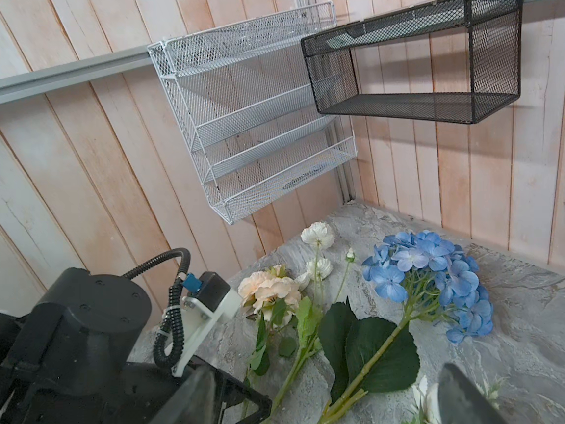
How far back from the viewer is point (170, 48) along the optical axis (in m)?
0.555

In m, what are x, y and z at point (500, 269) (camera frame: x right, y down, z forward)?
(0.351, 0.087, 0.492)

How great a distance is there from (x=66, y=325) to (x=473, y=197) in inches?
23.83

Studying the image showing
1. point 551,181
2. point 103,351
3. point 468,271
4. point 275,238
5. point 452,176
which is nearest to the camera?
point 103,351

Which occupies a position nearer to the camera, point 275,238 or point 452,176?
point 452,176

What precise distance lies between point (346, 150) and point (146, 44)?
41.7 centimetres

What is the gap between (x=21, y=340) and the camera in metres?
0.252

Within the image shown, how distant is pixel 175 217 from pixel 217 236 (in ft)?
0.330

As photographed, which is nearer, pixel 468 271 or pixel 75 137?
pixel 468 271

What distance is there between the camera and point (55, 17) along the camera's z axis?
1.815ft

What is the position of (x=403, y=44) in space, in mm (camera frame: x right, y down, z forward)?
(225, -291, 571)

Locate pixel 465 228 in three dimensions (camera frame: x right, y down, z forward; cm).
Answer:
(36.4, 3.1, 61.3)

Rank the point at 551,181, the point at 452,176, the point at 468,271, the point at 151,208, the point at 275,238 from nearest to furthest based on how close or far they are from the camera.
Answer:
the point at 468,271
the point at 551,181
the point at 452,176
the point at 151,208
the point at 275,238

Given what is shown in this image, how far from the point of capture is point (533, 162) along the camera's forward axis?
1.495 feet

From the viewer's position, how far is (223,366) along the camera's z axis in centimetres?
52.8

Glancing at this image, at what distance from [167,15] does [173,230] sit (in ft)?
1.269

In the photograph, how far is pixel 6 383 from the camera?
0.256 m

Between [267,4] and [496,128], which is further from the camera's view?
[267,4]

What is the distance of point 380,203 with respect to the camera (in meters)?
0.812

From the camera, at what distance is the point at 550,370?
1.149 feet

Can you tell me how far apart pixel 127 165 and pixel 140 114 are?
92 mm

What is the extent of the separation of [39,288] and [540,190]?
33.48 inches

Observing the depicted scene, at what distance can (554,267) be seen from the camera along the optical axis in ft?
1.601
